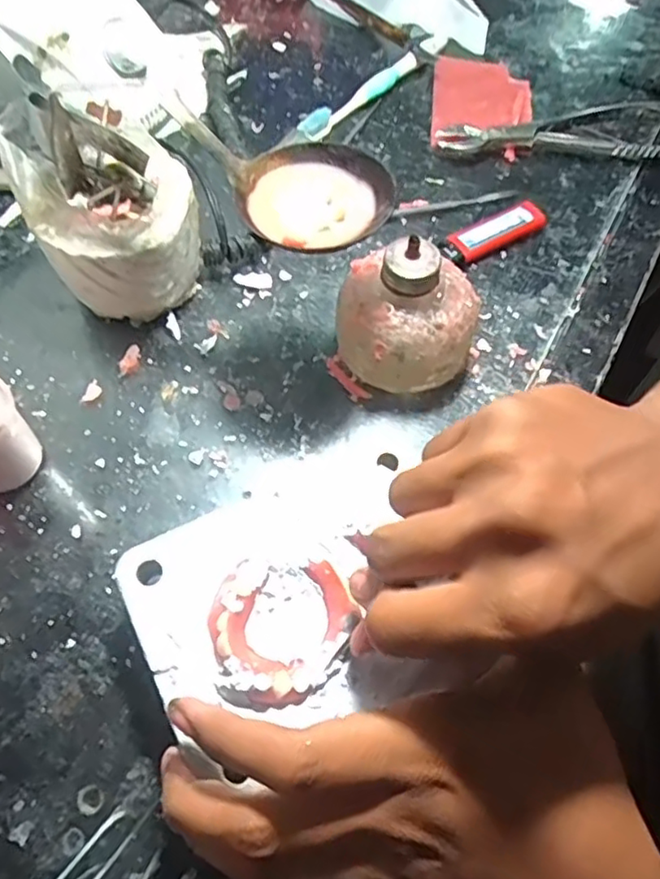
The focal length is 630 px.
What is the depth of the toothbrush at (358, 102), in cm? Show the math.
Edges: (309, 137), (416, 56)
Real size across the view ≈ 10.4 cm
Size in the image = √((416 - 309)² + (137 - 56)²) = 134 px
Depth = focal length × real size / size in the image = 630 × 10.4 / 134 = 48.9 cm
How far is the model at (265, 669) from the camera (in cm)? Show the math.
Edges: (207, 616), (359, 616)
Real size across the view ≈ 6.1 cm
Size in the image = 359 - 207 = 152 px
Depth = focal length × real size / size in the image = 630 × 6.1 / 152 = 25.3 cm
